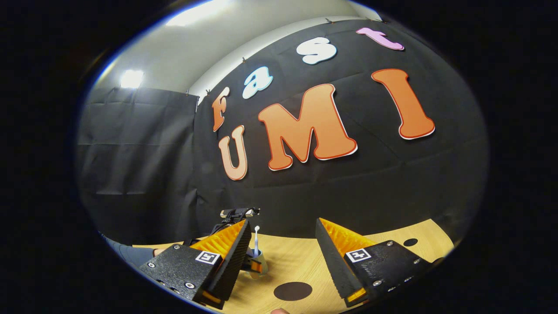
Find which of the spot at (x=303, y=89) and the spot at (x=245, y=109) lies farther from the camera. Answer: spot at (x=245, y=109)
What is the direct line distance between the spot at (x=303, y=89) and the spot at (x=341, y=174), in m? Answer: 0.381
Please compare the spot at (x=252, y=172) and the spot at (x=208, y=251) and say which is nearer to the camera. Answer: spot at (x=208, y=251)
The spot at (x=257, y=109) or the spot at (x=341, y=174): which one is farther away from the camera? Answer: spot at (x=257, y=109)
